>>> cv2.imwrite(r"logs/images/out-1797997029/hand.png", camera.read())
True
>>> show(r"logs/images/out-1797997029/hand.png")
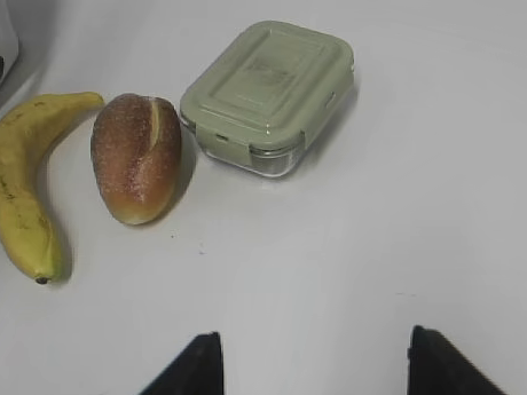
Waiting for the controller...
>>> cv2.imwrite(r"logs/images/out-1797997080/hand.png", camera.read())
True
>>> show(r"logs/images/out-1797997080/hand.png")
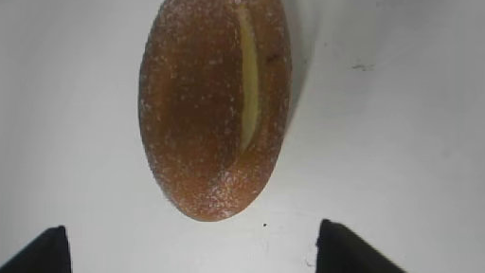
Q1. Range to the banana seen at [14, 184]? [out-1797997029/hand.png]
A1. Roughly 40.9 cm.

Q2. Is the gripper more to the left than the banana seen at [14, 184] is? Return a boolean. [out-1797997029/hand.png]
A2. False

